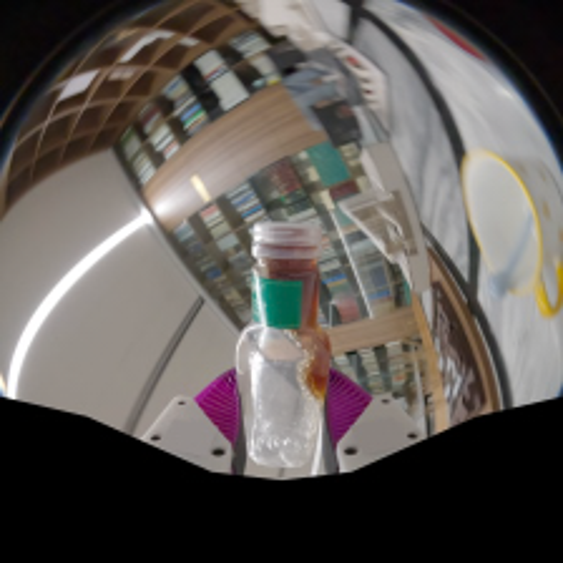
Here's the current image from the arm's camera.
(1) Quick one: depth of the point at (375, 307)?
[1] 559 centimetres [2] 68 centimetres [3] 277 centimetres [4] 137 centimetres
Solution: 3
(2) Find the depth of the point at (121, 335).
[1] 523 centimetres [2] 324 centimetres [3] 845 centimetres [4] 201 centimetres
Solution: 4
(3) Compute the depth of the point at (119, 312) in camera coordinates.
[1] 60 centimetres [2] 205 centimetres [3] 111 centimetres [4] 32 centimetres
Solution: 2
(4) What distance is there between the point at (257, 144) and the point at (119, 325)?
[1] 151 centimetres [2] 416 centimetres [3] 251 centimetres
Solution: 3
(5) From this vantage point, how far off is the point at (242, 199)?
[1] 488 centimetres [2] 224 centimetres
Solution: 2
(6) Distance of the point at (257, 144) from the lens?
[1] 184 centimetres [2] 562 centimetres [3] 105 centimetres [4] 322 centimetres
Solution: 1
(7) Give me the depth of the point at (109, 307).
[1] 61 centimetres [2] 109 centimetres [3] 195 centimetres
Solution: 3
